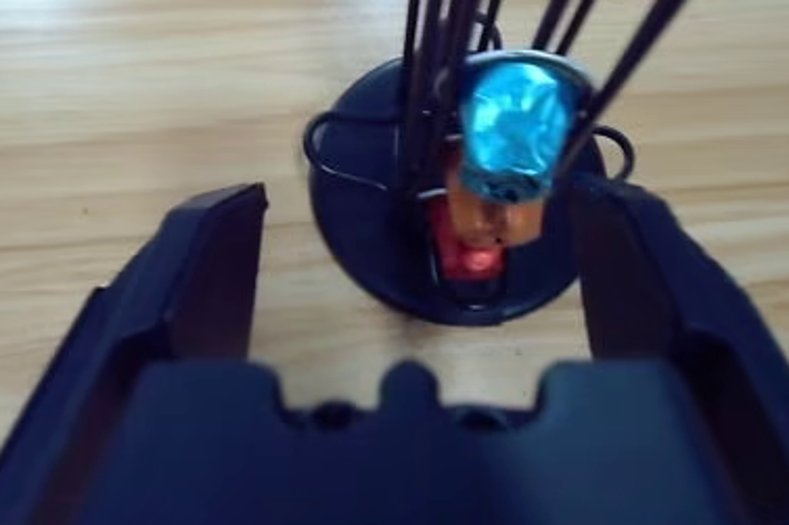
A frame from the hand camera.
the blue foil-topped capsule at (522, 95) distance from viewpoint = 12.8 centimeters
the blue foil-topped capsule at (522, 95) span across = 2.3 centimeters
